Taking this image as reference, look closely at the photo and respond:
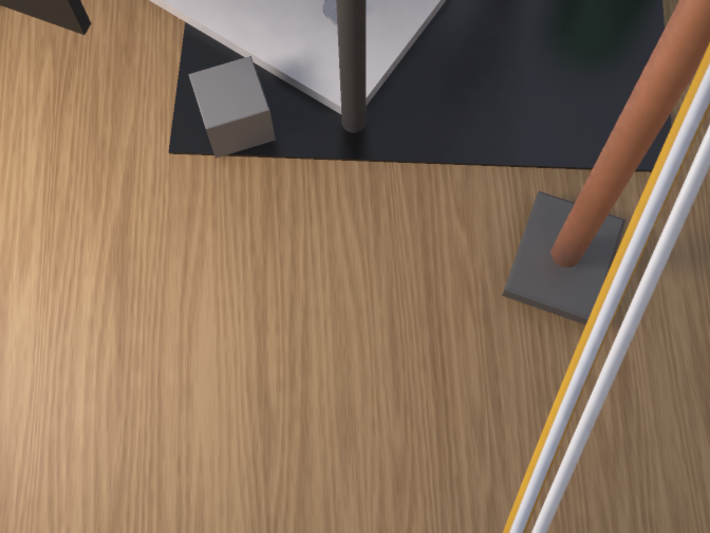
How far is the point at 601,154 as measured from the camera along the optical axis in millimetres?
477

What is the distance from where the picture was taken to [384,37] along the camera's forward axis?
66.3cm

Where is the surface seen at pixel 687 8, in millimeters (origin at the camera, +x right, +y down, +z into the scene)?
(123, -95, 353)

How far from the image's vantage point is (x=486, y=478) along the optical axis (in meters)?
0.57

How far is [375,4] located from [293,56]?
0.07 meters

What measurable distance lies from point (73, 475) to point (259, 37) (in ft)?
1.04

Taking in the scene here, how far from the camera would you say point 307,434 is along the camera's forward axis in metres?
0.58

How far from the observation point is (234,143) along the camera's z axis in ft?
2.08

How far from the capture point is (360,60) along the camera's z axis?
56.8 cm

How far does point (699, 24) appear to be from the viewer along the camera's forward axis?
35.4 centimetres

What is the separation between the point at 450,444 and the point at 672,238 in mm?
339

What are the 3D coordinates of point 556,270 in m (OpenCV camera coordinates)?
(0.127, 0.002, 0.601)

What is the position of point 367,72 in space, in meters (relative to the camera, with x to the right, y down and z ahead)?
(0.008, -0.134, 0.653)

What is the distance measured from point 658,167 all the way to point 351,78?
0.996ft

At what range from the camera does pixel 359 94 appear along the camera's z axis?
23.77 inches

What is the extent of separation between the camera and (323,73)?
653 mm

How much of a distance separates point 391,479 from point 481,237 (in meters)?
0.17
